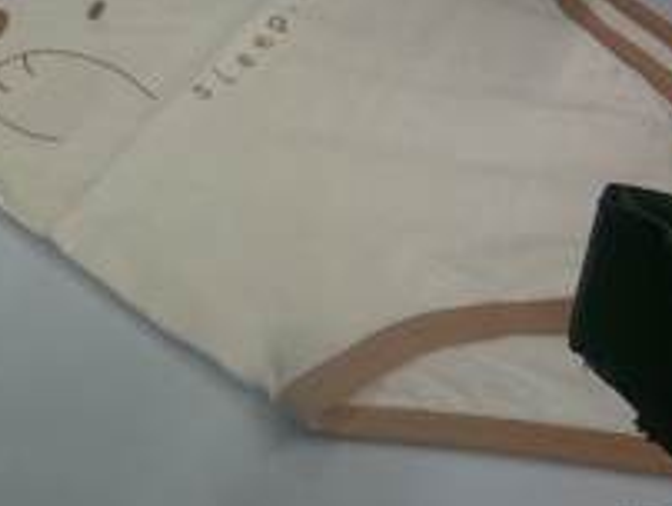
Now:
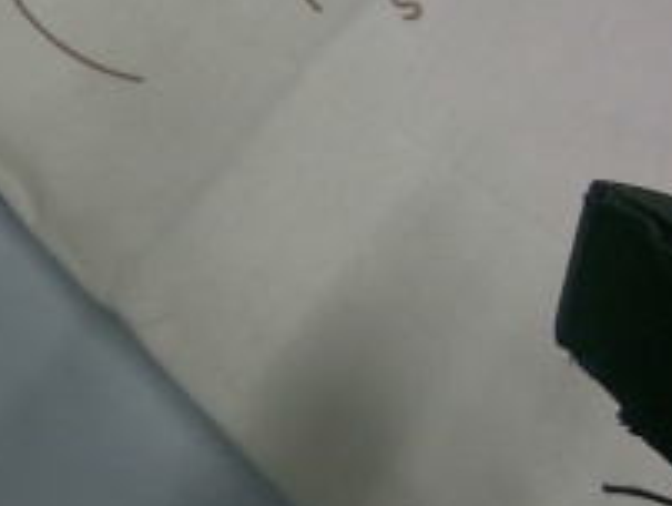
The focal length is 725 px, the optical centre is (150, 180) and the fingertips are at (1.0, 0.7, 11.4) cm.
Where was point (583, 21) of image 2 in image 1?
[298, 91]
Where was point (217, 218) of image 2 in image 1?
[101, 194]
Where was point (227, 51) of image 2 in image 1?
[105, 121]
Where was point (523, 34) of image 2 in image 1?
[266, 100]
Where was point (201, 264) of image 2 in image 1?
[94, 215]
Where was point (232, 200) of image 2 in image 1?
[109, 187]
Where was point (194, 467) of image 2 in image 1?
[99, 322]
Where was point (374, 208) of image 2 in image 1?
[185, 185]
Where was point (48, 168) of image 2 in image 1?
[11, 181]
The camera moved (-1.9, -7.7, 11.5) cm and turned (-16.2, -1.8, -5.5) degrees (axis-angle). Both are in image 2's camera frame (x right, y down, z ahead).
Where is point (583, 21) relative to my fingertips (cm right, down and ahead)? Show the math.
In image 1: (298, 91)
Lens distortion: small
Without the rotation = (298, 91) rotated by (16.2, 1.8, 5.5) degrees = (353, -114)
Parallax in x = 353 - 583 = -230 px
Pixels from centre = 353 - 150 = 203 px
Depth = (focal length * move right - pixels from centre * move ahead) / parallax = (725 * (-1.9) - 203 * 11.5) / (-230) = (-1377.5 - 2334.5) / (-230) = -3712 / (-230) = 16.1 cm
Right of the camera = (x - centre x) * depth / focal length = (583 - 150) * 16.1 / 725 = 9.6 cm
Down from the camera = (y - centre y) * depth / focal length = (21 - 180) * 16.1 / 725 = -3.5 cm
From the fingertips = (right, down, depth) - fingertips = (9.6, -3.5, 16.1) - (1.0, 0.7, 11.4) = (8.6, -4.2, 4.7) cm
Is that point where the fingertips would close? no
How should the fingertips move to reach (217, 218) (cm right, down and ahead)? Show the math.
In image 1: (101, 194)
Lens distortion: small
Without the rotation = (101, 194) rotated by (16.2, 1.8, 5.5) degrees = (132, -19)
Parallax in y = -19 - 218 = -237 px
Pixels from centre = -19 - 180 = -199 px
Depth = (focal length * move down - pixels from centre * move ahead) / parallax = (725 * (-7.7) - (-199) * 11.5) / (-237) = (-5582.5 - (-2288.5)) / (-237) = -3294 / (-237) = 13.9 cm
Right of the camera = (x - centre x) * depth / focal length = (217 - 150) * 13.9 / 725 = 1.3 cm
Down from the camera = (y - centre y) * depth / focal length = (218 - 180) * 13.9 / 725 = 0.7 cm
From the fingertips = (right, down, depth) - fingertips = (1.3, 0.7, 13.9) - (1.0, 0.7, 11.4) = (0.3, 0.0, 2.5) cm
Is that point where the fingertips would close? no
